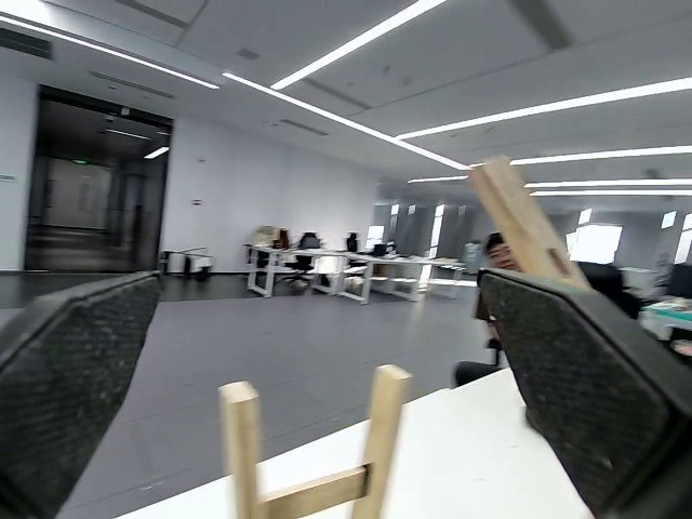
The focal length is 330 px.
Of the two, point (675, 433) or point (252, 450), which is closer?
point (675, 433)

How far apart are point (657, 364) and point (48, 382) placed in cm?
11.9

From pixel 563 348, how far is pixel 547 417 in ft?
0.06

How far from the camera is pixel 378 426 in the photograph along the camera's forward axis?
0.912 feet

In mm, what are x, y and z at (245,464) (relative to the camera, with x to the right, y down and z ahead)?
(-67, 133, 227)

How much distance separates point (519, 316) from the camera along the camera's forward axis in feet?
0.28

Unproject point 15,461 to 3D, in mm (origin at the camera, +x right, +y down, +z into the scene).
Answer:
(-64, 37, 62)

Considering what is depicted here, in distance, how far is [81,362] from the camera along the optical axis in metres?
0.07

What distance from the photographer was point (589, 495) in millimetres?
70

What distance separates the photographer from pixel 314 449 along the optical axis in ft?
1.69

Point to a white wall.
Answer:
(249, 183)

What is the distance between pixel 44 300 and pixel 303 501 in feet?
0.86

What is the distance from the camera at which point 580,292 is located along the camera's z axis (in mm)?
72

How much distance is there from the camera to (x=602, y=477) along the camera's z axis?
6.7 cm

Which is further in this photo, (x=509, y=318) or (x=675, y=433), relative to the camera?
(x=509, y=318)

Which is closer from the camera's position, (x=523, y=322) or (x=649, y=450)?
(x=649, y=450)

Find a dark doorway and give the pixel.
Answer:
(98,183)

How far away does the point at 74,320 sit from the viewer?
7.0 centimetres
